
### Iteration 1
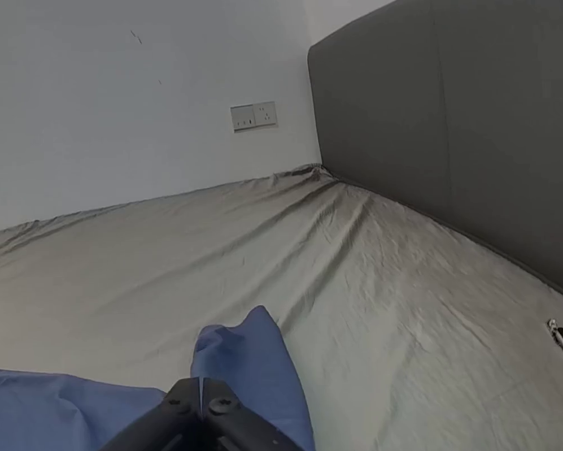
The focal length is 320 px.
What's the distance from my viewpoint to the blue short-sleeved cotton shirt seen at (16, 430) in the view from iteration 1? 208 millimetres.

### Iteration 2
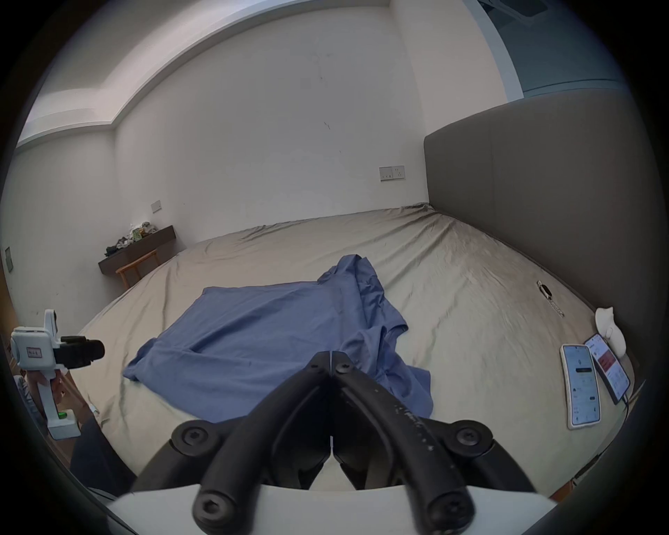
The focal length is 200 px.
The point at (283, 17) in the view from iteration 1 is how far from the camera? 1133 millimetres.
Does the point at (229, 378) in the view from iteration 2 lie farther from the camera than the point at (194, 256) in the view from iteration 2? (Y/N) N.
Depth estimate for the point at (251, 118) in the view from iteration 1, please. 1228 millimetres.
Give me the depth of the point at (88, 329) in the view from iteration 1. 411 millimetres.
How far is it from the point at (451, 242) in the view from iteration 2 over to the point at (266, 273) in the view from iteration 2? 662 millimetres.
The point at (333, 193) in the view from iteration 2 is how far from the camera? 1328 millimetres.
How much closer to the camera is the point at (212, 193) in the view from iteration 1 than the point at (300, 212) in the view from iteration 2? 261 millimetres.
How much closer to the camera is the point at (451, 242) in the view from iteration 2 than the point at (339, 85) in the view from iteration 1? 346 millimetres.
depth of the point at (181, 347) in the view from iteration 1 376 millimetres.
